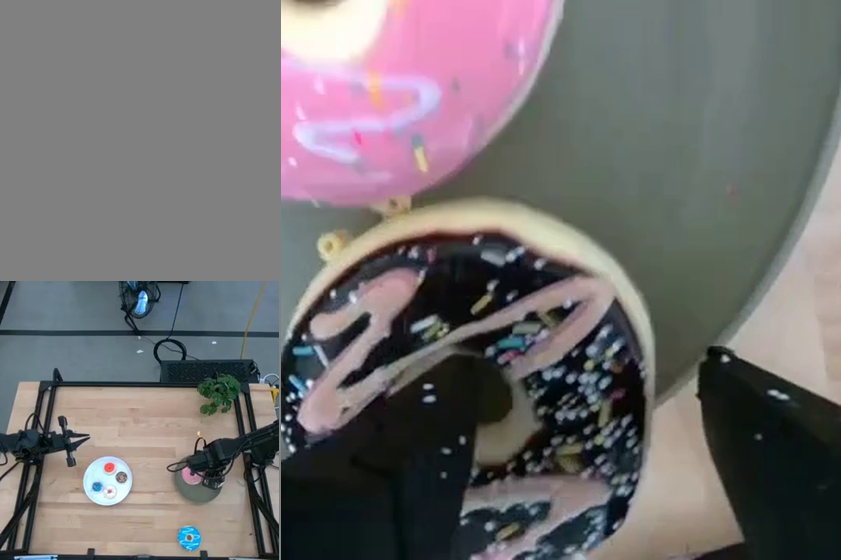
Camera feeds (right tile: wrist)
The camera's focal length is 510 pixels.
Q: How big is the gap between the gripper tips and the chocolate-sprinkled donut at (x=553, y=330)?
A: 1.6 centimeters
